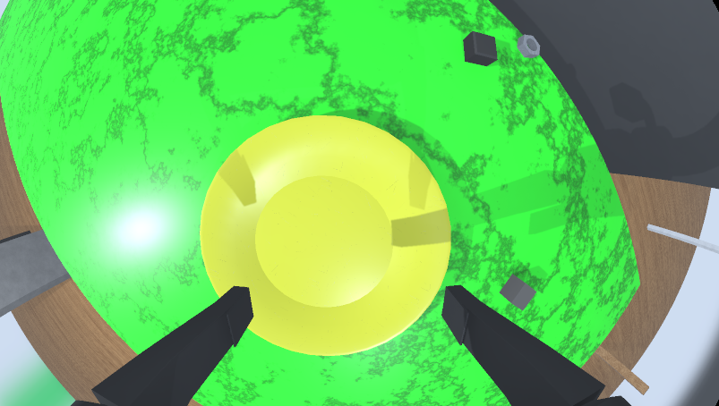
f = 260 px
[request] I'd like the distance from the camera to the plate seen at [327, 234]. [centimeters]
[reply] 18.1
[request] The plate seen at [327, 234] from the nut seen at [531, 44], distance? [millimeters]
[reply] 245
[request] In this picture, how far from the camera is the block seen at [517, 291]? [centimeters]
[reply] 18.4
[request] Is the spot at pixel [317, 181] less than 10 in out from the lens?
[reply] yes
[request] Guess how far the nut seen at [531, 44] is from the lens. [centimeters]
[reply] 16.6
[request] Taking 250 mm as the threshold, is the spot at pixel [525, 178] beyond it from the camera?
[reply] no
